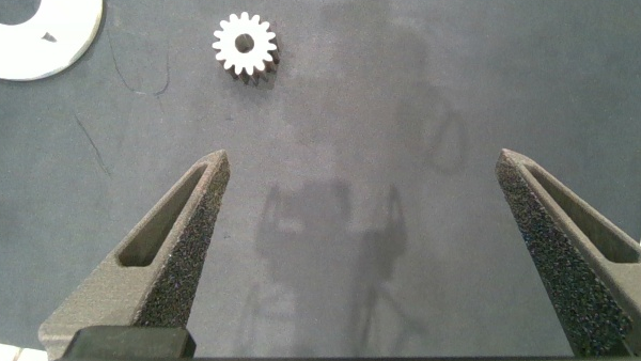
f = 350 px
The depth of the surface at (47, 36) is 29.4 cm.
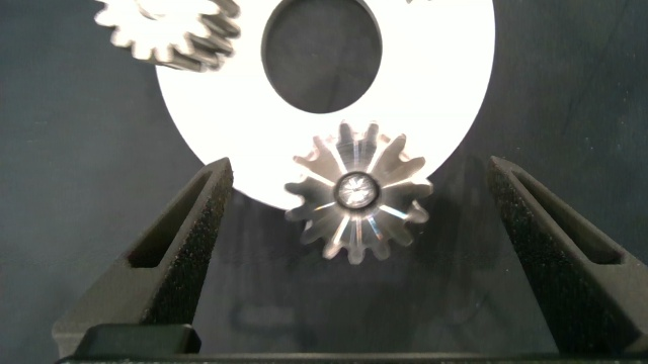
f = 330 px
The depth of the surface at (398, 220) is 10.4 cm.
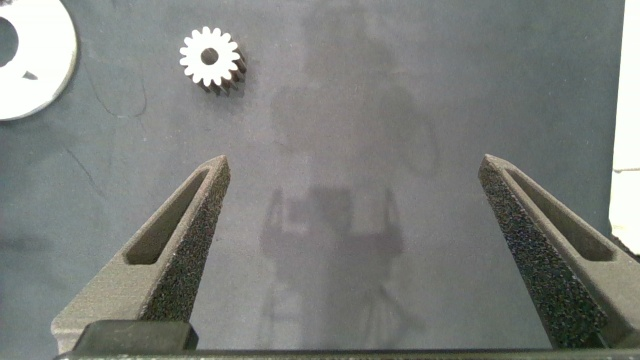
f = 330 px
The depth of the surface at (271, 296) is 30.4 cm.
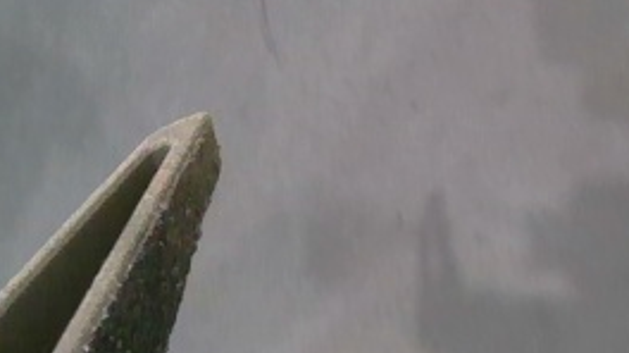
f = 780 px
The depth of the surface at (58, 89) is 36.4 cm.
